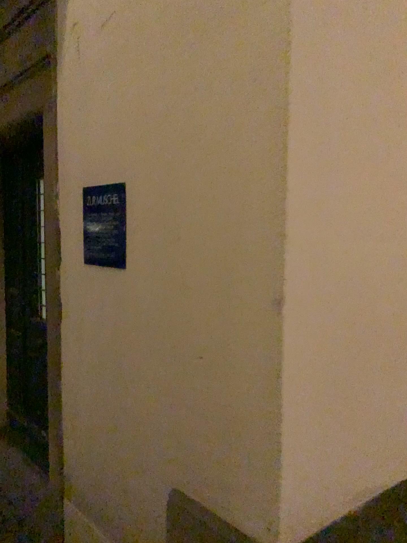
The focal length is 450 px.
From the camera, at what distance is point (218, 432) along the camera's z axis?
1.18m

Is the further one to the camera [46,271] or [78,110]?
[46,271]

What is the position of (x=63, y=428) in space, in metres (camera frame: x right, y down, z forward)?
(-0.59, 0.69, 1.89)

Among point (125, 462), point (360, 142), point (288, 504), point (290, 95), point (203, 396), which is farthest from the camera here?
point (125, 462)

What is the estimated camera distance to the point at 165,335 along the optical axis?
4.34 feet

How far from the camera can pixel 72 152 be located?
173cm

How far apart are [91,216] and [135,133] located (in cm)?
37

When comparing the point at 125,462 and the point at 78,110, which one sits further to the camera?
the point at 78,110

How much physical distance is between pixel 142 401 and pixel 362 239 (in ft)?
2.73

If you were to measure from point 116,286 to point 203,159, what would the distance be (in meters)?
0.57

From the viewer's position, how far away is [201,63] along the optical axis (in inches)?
45.6

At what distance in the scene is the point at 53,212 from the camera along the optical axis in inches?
74.4

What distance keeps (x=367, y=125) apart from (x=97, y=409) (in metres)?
1.31

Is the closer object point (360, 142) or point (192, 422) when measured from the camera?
point (360, 142)

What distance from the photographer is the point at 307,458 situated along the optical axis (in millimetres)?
1098

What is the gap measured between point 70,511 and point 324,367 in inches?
55.8

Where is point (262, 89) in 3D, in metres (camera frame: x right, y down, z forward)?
(0.14, -0.40, 1.02)

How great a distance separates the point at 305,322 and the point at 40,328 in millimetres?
2355

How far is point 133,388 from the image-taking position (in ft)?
4.80

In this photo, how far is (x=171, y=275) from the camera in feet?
4.23

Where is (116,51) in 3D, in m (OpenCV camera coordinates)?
(-0.28, -0.69, 1.45)

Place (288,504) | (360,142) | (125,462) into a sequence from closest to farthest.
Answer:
(288,504), (360,142), (125,462)

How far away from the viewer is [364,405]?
1243 millimetres
